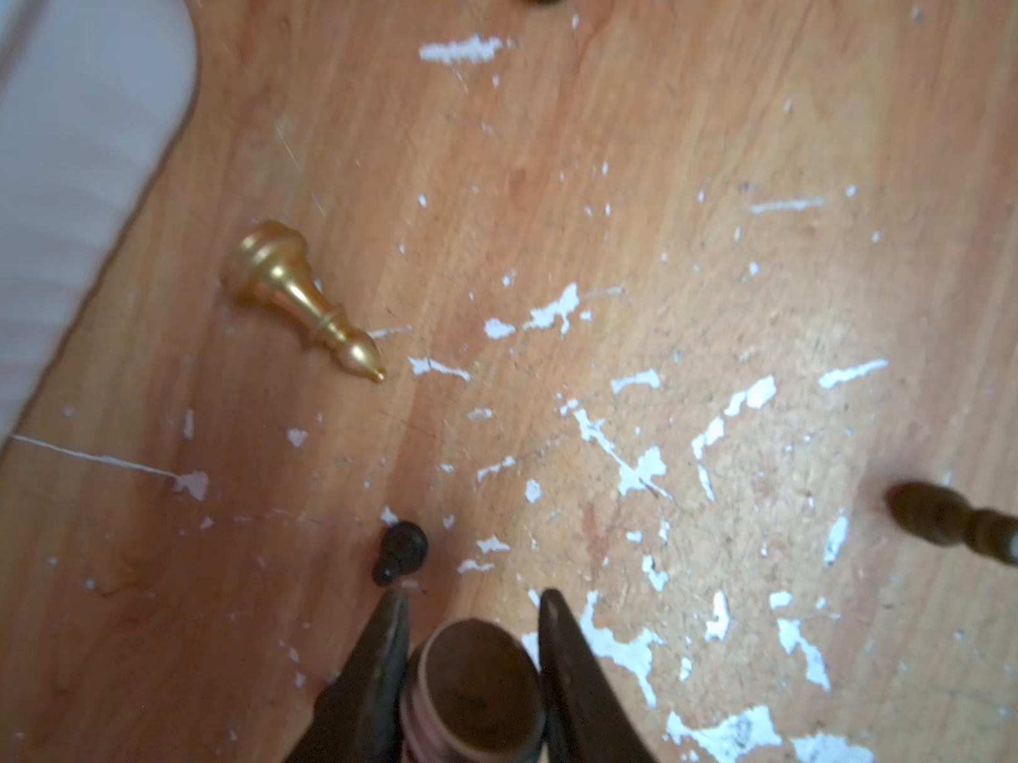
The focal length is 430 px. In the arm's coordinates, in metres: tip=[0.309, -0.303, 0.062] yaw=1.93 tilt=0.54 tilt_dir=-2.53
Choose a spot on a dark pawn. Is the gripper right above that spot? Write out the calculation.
Dark pawn: pixel (404, 542)
Where the gripper would land: (473, 611)
Gap right in the image ≈ -0.028 m
Gap up in the image ≈ 0.001 m
Image right, in the arm's axes = (cos(yaw), sin(yaw)) = (cos(1.93), sin(1.93)) = (-0.352, 0.936)
Image up, in the arm's axes = (-sin(yaw), cos(yaw)) = (-0.936, -0.352)
Move = gap right × image right + gap up × image up = -0.028 × (-0.352, 0.936) + 0.001 × (-0.936, -0.352) = (0.009, -0.027) m
New position = tip + move = (0.309, -0.303) + (0.009, -0.027) = (0.318, -0.330) m
Length of the move = √(0.009² + (-0.027)²) = 0.028 m
Lined up (within 0.02 m)? 0.028 ≥ 0.02, so no
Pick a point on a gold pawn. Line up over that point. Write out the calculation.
Gold pawn: pixel (264, 276)
Where the gripper would land: (473, 611)
Gap right in the image ≈ -0.067 m
Gap up in the image ≈ 0.078 m
Image right, in the arm's axes = (cos(yaw), sin(yaw)) = (cos(1.93), sin(1.93)) = (-0.352, 0.936)
Image up, in the arm's axes = (-sin(yaw), cos(yaw)) = (-0.936, -0.352)
Move = gap right × image right + gap up × image up = -0.067 × (-0.352, 0.936) + 0.078 × (-0.936, -0.352) = (-0.049, -0.090) m
New position = tip + move = (0.309, -0.303) + (-0.049, -0.090) = (0.260, -0.393) m
Length of the move = √((-0.049)² + (-0.090)²) = 0.102 m
Lined up already (within 0.02 m)? 0.102 ≥ 0.02, so no
